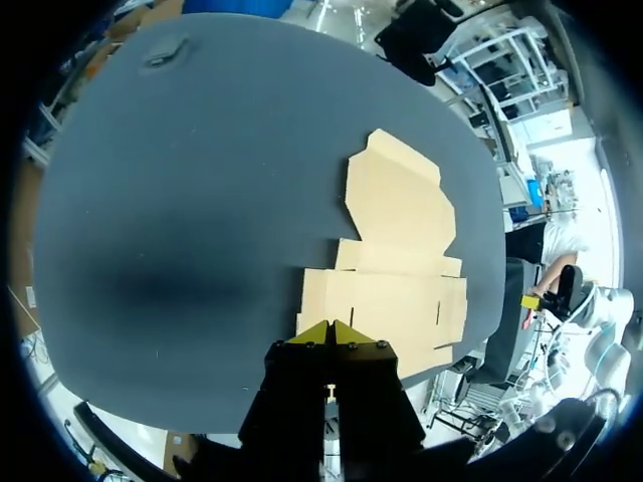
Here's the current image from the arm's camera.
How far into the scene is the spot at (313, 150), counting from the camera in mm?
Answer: 248mm
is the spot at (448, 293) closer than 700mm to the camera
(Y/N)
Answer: Y
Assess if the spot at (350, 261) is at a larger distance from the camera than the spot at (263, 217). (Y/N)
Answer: Y
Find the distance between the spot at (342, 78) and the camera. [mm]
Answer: 279mm
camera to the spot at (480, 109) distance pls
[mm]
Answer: 2070mm
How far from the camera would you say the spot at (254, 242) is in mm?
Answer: 212mm
